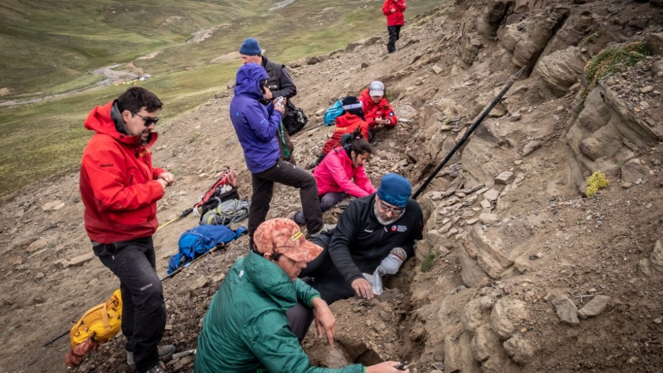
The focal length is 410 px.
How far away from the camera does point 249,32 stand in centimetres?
7700

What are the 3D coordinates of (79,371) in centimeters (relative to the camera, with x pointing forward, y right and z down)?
(596, -362, 266)

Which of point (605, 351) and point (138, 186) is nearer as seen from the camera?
point (605, 351)

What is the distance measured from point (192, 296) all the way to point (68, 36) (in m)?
87.6

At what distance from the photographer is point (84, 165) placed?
4.57 meters

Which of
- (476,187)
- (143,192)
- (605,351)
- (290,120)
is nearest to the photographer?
(605,351)

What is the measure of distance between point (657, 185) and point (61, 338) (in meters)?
9.00

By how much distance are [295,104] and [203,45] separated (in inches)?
2263

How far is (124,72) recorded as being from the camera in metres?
56.3

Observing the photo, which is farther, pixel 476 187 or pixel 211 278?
pixel 211 278

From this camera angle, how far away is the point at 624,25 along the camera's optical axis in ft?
21.6

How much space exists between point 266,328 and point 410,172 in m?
5.86

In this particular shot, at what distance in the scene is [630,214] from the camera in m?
4.05

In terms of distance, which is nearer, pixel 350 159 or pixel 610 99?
pixel 610 99

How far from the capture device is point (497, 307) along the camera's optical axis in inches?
150

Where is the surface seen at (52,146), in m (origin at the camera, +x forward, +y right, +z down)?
(21.33, -14.34, -2.05)

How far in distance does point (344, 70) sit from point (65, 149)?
560 inches

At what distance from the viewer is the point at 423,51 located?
14359mm

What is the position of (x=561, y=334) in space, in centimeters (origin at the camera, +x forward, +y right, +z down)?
(348, 193, 124)

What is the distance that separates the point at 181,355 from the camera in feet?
19.1

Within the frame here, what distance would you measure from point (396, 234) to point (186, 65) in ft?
180

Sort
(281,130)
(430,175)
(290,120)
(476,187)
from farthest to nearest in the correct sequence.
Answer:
1. (290,120)
2. (281,130)
3. (430,175)
4. (476,187)

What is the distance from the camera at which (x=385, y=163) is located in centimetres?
955
